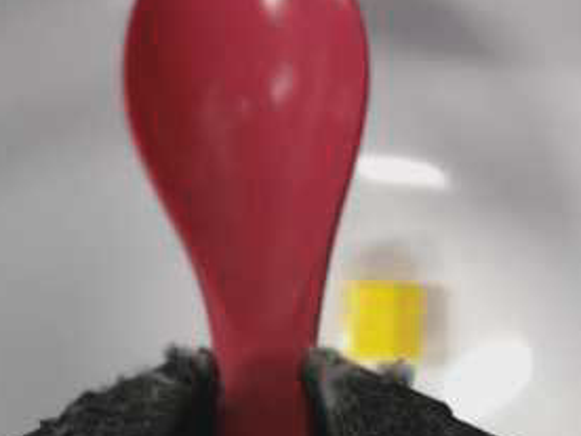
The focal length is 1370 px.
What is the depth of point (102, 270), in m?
0.27
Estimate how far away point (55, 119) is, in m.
0.25
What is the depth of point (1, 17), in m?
0.23
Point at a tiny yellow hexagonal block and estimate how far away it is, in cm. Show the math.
Location: (384, 312)
Opposite edges: (385, 281), (385, 359)
Size in pixels = 359 - 281 = 78 px
Actual size ≈ 1.4 cm
Distance from the camera = focal length · actual size / size in pixels = 1370 · 1.4 / 78 = 24.6 cm
